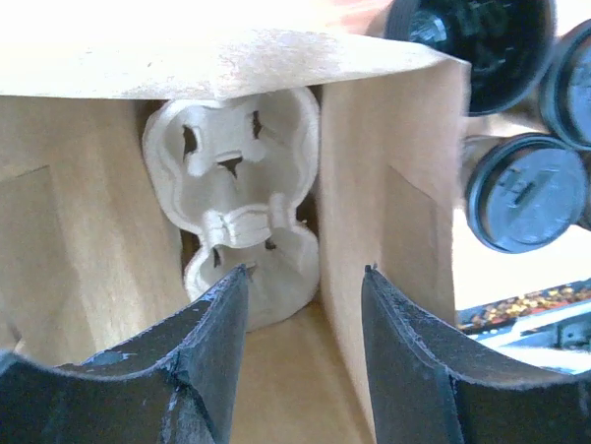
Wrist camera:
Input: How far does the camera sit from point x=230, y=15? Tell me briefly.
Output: From the viewpoint of this photo, point x=230, y=15 is 0.325 meters away.
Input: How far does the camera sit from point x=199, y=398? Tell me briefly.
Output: From the viewpoint of this photo, point x=199, y=398 is 0.078 meters away.
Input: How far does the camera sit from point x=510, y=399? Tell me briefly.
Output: From the viewpoint of this photo, point x=510, y=399 is 0.044 meters away.
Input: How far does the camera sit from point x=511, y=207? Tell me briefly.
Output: From the viewpoint of this photo, point x=511, y=207 is 0.293 meters away.
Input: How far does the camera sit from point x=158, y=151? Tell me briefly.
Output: From the viewpoint of this photo, point x=158, y=151 is 0.253 meters away.
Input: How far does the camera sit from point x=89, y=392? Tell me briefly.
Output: From the viewpoint of this photo, point x=89, y=392 is 0.043 meters away.
